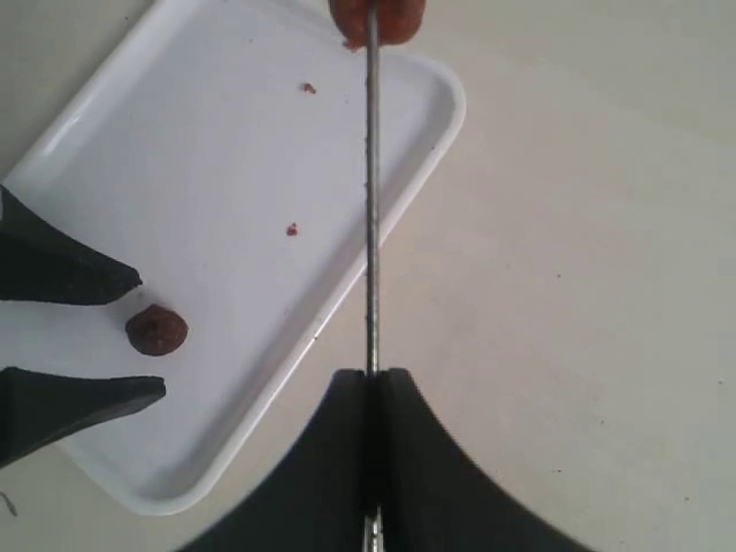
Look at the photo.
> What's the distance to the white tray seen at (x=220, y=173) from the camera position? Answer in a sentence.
The camera depth at the white tray seen at (x=220, y=173) is 30.1 centimeters.
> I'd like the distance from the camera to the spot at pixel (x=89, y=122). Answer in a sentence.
The camera depth at the spot at pixel (x=89, y=122) is 31.8 centimeters.
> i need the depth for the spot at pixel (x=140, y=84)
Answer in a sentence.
From the lens, the spot at pixel (x=140, y=84) is about 32.1 centimeters away.
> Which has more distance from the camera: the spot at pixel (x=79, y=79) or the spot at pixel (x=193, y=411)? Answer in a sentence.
Between the spot at pixel (x=193, y=411) and the spot at pixel (x=79, y=79), the one lying at greater depth is the spot at pixel (x=79, y=79).
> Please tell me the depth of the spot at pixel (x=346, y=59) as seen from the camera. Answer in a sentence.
Relative to the camera, the spot at pixel (x=346, y=59) sits at a depth of 30.6 centimeters.
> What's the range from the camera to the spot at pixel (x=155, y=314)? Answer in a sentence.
The camera depth at the spot at pixel (x=155, y=314) is 27.0 centimeters.
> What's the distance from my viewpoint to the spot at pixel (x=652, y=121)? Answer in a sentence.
In camera coordinates, the spot at pixel (x=652, y=121) has a depth of 27.3 centimeters.
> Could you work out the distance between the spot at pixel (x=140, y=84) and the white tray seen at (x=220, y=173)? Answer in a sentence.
A straight line from the spot at pixel (x=140, y=84) to the white tray seen at (x=220, y=173) would be 7.5 centimeters long.
